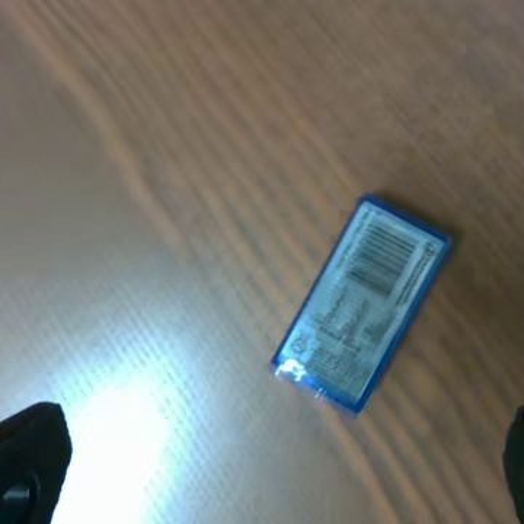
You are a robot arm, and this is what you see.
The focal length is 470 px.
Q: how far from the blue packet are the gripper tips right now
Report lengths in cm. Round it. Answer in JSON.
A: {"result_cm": 10}
